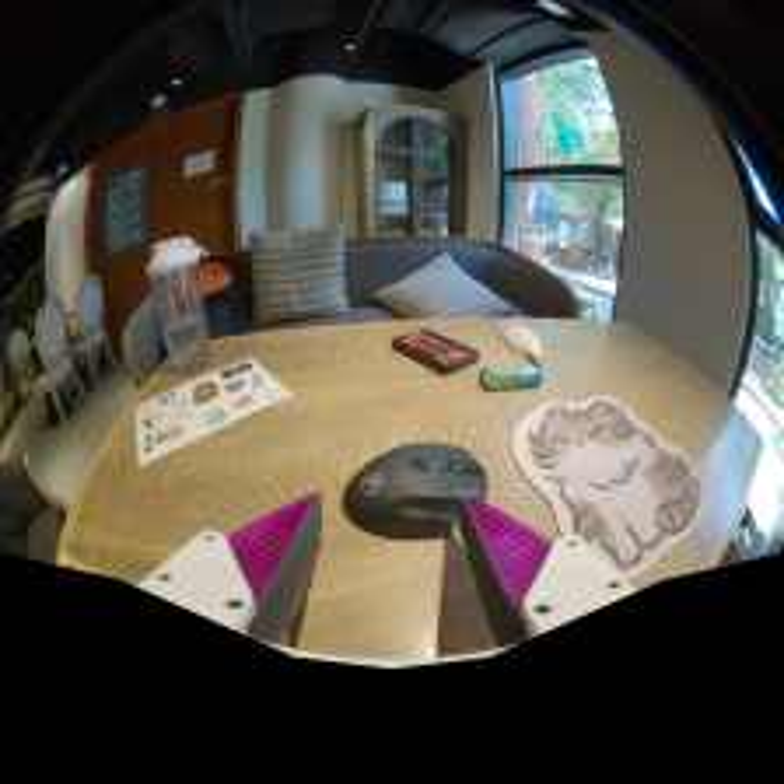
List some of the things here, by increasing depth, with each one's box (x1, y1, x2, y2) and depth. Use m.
- black computer mouse: [343, 444, 486, 539], 0.210 m
- cat-shaped mat: [514, 396, 704, 578], 0.240 m
- clear plastic bottle: [147, 238, 210, 374], 0.338 m
- white sticker sheet: [136, 357, 290, 466], 0.350 m
- green battery: [480, 368, 542, 392], 0.385 m
- black red rectangular box: [392, 329, 480, 374], 0.461 m
- white chair: [119, 298, 168, 388], 0.868 m
- orange round stool: [200, 259, 248, 340], 1.034 m
- striped pillow: [248, 224, 350, 322], 1.224 m
- striped pillow: [371, 252, 514, 318], 1.267 m
- wooden glass cabinet: [354, 105, 466, 234], 1.895 m

